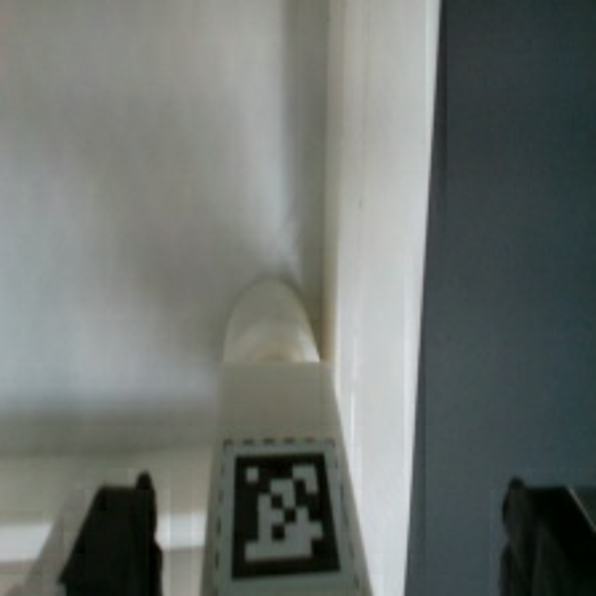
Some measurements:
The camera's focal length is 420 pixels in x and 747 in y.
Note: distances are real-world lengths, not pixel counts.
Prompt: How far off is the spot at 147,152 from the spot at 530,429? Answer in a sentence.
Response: The actual distance between the spot at 530,429 and the spot at 147,152 is close to 16.1 cm.

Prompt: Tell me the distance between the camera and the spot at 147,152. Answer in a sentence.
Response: The spot at 147,152 appears at a camera distance of 13.8 cm.

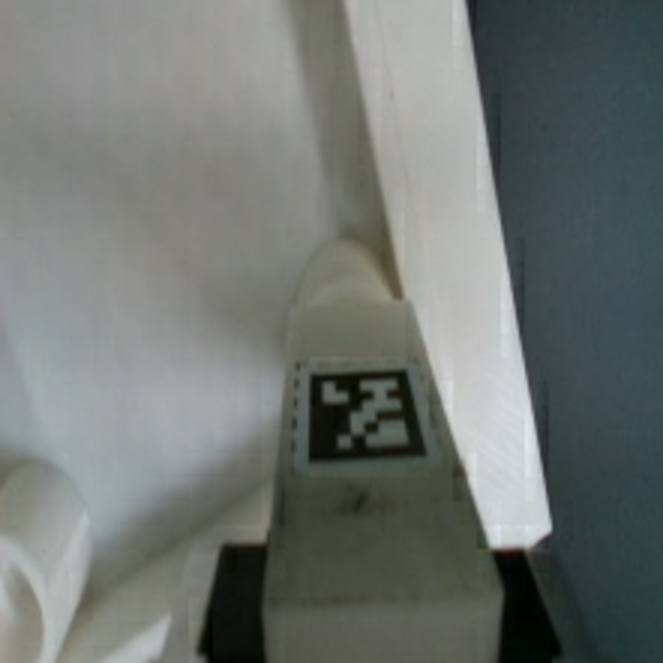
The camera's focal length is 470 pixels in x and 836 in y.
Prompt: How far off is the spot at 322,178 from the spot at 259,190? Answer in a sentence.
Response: The actual distance between the spot at 259,190 and the spot at 322,178 is close to 2.0 cm.

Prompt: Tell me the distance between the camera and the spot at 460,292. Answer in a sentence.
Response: The spot at 460,292 appears at a camera distance of 12.7 cm.

